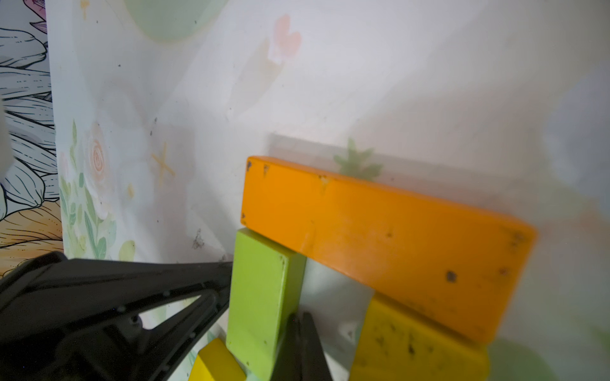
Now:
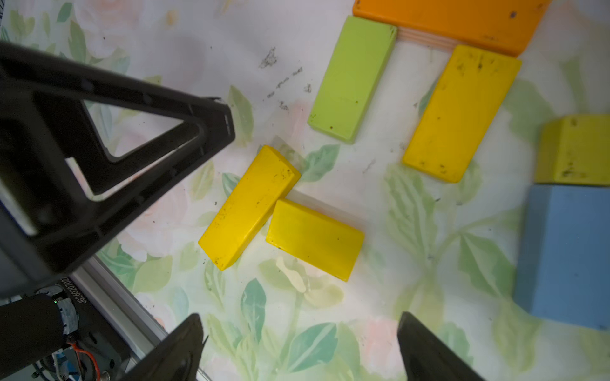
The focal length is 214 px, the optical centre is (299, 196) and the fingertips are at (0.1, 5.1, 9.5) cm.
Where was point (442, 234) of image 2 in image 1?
out of view
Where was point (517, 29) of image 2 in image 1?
[463, 304]
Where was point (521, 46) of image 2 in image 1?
[481, 334]
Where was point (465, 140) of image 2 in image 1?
out of view
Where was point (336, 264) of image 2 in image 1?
out of view
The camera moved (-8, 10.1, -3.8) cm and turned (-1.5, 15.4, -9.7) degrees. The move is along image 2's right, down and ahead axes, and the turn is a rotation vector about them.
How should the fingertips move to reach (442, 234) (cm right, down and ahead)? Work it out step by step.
Same point in image 1: out of view, so can't triangulate
Depth by eye ~ 12.6 cm
Right of the camera = (x - centre x) * depth / focal length = (442 - 299) * 12.6 / 214 = 8.4 cm
Down from the camera = (y - centre y) * depth / focal length = (234 - 196) * 12.6 / 214 = 2.2 cm
Offset = (right, down, depth) - fingertips = (8.4, 2.2, 12.6) - (0.1, 5.1, 9.5) = (8.3, -2.9, 3.1) cm
Is that point where the fingertips would close? no
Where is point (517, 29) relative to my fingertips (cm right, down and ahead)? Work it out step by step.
Same point in image 1: (463, 304)
Lens distortion: small
Without the rotation = (463, 304) rotated by (1.5, -15.4, 9.7) degrees = (369, 301)
Shift in y = 301 - 29 = 272 px
Pixels from centre = 301 - 196 = 105 px
Depth = (focal length * move down - pixels from centre * move ahead) / shift = (214 * 10.1 - 105 * (-3.8)) / 272 = (2161.4 - (-399)) / 272 = 2560.4 / 272 = 9.4 cm
Right of the camera ~ 9.6 cm
Down from the camera ~ -6.9 cm
Offset = (right, down, depth) - fingertips = (9.6, -6.9, 9.4) - (0.1, 5.1, 9.5) = (9.5, -12.0, -0.1) cm
Is that point where the fingertips would close? no
